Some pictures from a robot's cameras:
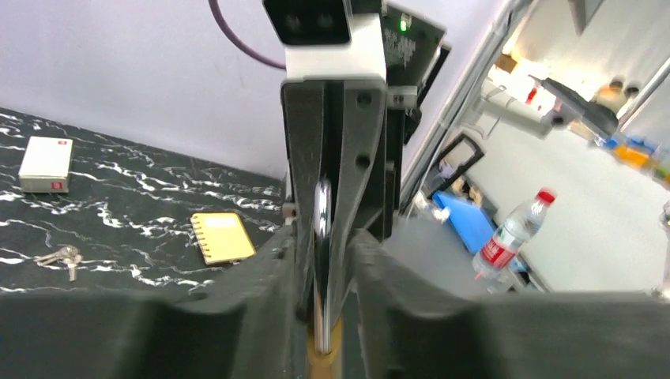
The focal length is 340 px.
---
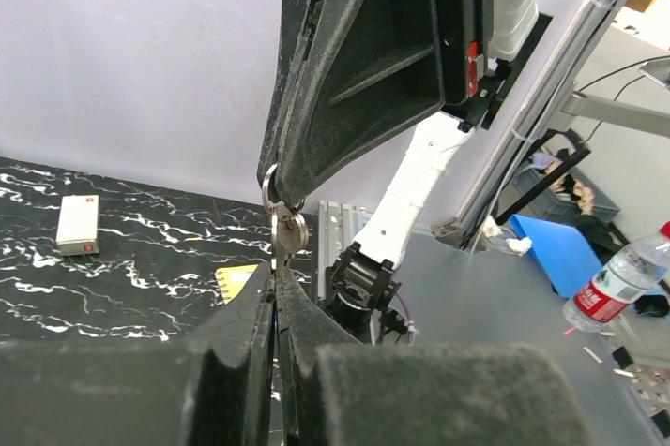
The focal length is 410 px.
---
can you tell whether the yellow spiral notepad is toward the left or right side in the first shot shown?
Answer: left
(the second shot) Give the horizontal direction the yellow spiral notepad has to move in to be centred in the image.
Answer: right
